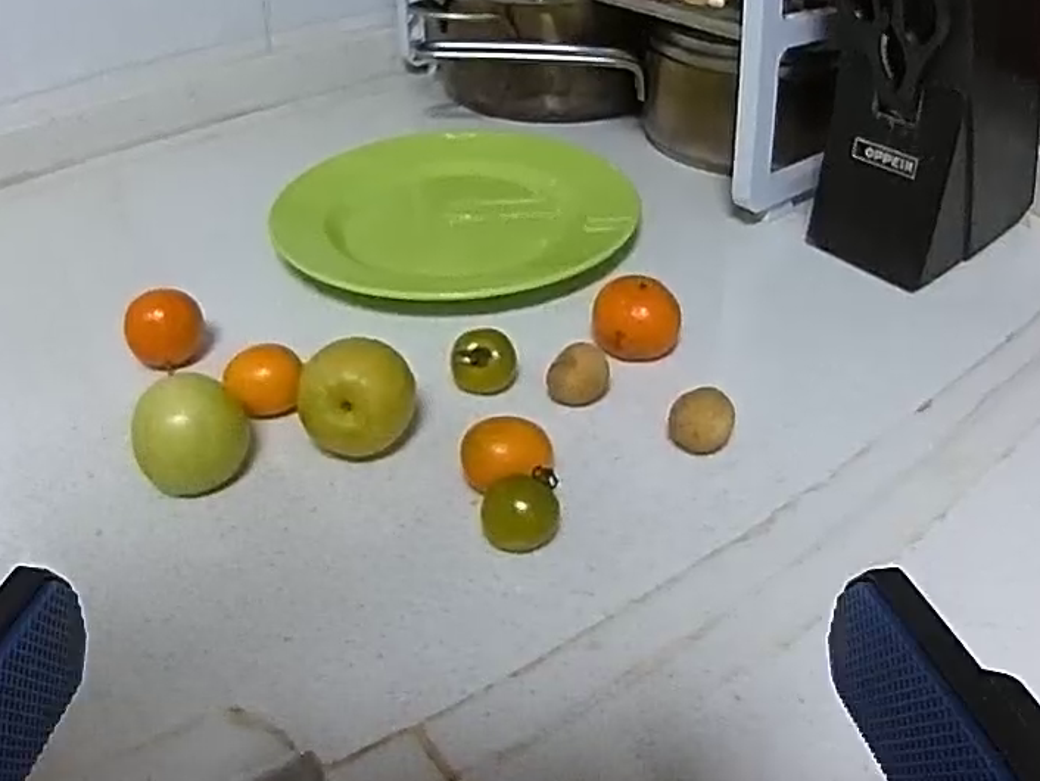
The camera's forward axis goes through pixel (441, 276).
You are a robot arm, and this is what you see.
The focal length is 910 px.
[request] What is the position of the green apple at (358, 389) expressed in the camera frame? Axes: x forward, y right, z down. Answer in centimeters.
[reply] (35.8, -3.9, 3.6)
